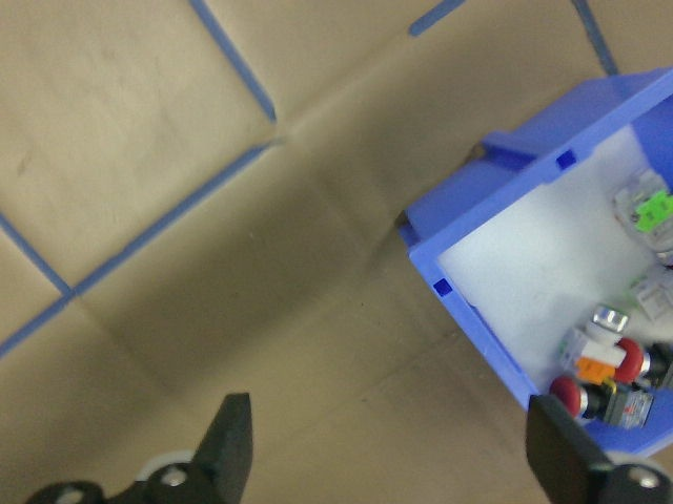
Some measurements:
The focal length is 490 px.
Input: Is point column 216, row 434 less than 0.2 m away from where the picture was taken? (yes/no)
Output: Yes.
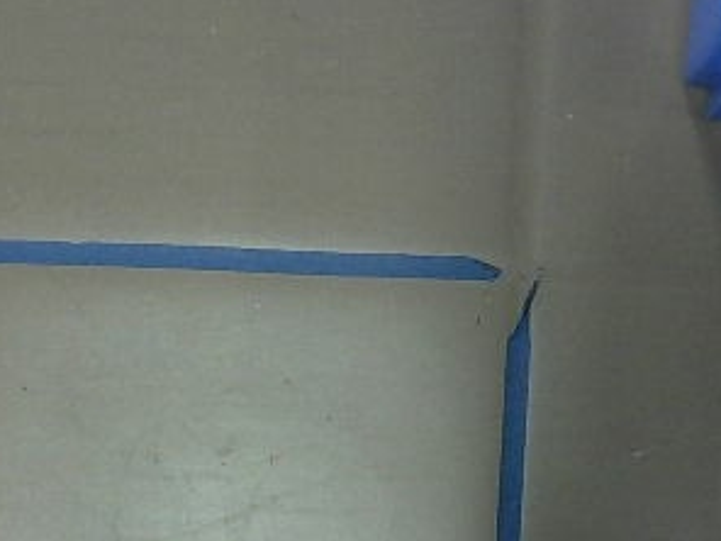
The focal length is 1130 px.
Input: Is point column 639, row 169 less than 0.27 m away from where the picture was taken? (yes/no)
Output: No.
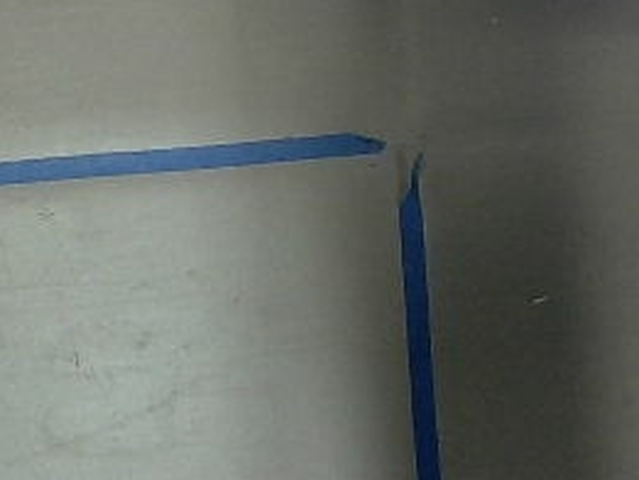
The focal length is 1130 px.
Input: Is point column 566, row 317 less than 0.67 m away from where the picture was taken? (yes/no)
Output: Yes.
